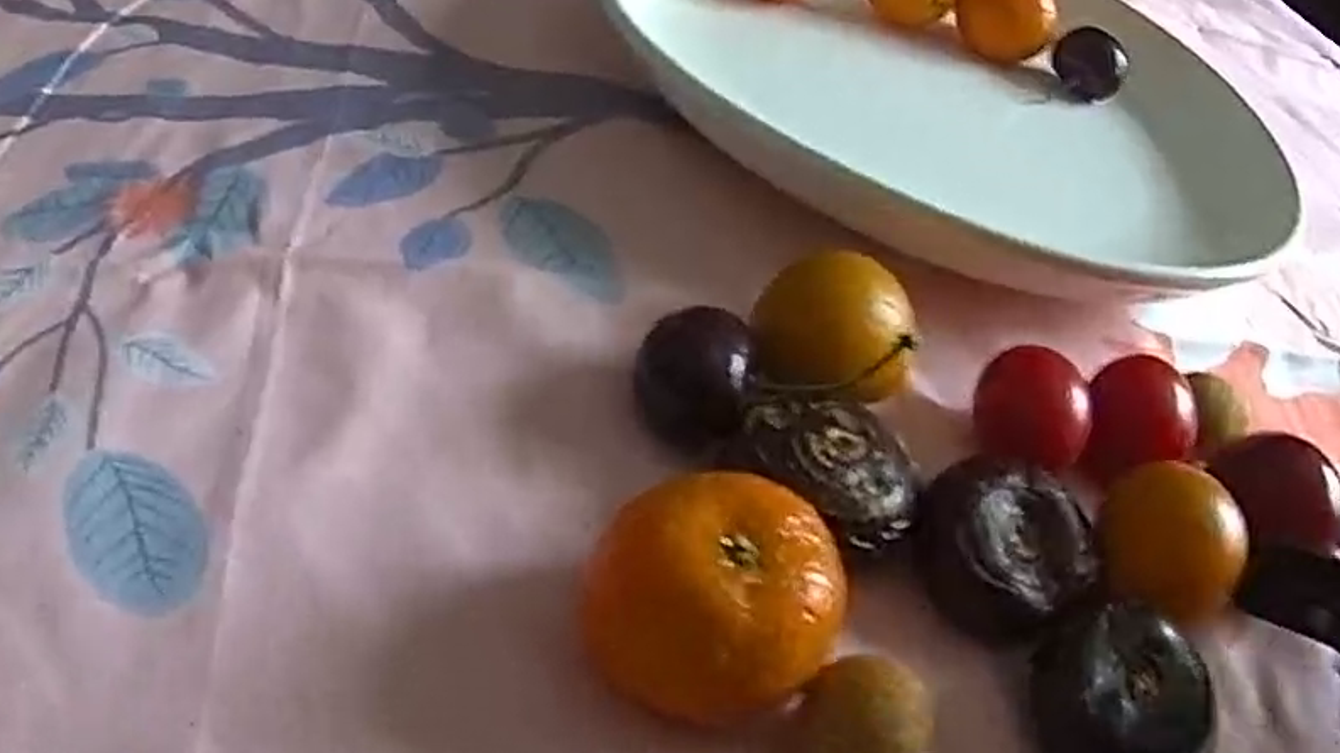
If this photo were flipped upside down, would the large ridged orange mandarin at (714,598) appear below the small tan round fruit at (865,725)?
=> yes
Answer true or false: the small tan round fruit at (865,725) would be the longer one if set beside the large ridged orange mandarin at (714,598).
=> false
If someone claimed the small tan round fruit at (865,725) is larger than the large ridged orange mandarin at (714,598), would they be in error?
=> yes
